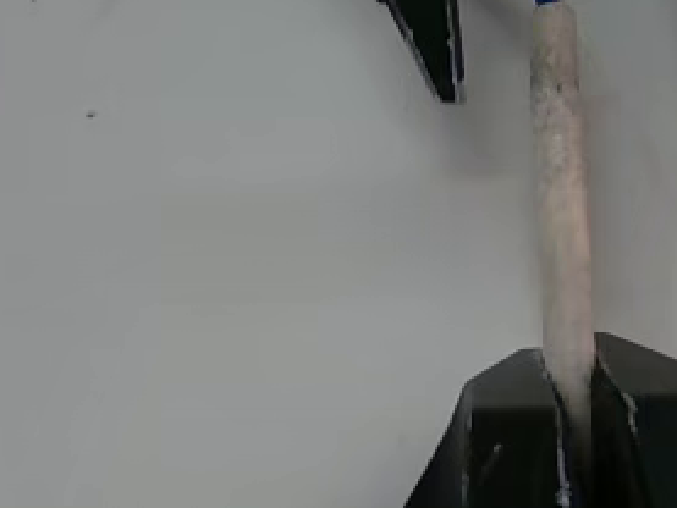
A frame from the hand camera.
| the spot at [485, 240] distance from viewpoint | 0.106 metres. |
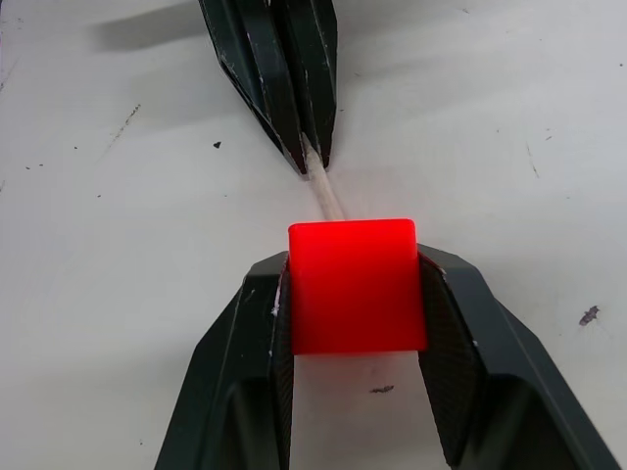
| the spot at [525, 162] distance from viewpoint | 0.116 metres. |
